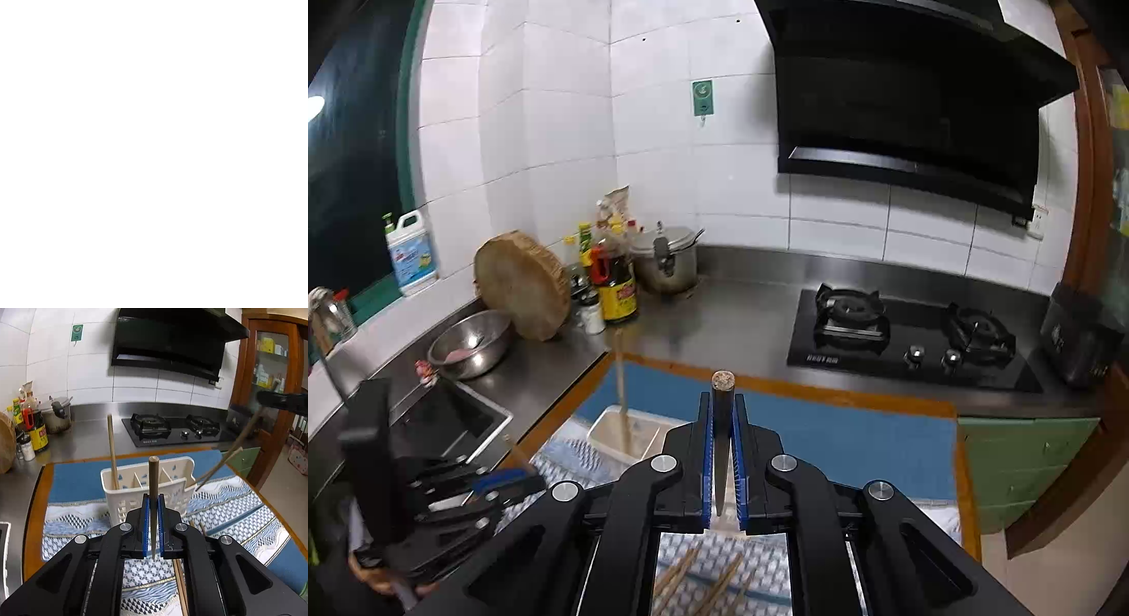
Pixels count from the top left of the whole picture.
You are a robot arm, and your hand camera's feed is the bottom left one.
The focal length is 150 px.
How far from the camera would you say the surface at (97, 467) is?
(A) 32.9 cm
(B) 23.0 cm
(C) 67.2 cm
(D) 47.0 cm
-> D
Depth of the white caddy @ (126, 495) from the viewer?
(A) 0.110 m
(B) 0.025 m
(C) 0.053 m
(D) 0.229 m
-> D
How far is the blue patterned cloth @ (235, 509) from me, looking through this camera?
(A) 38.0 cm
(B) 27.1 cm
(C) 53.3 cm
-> A
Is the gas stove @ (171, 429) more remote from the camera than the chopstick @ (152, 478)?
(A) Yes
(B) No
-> A
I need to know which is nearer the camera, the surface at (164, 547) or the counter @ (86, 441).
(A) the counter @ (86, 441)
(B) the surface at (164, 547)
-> B
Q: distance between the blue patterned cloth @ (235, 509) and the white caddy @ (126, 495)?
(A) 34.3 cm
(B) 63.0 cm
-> A
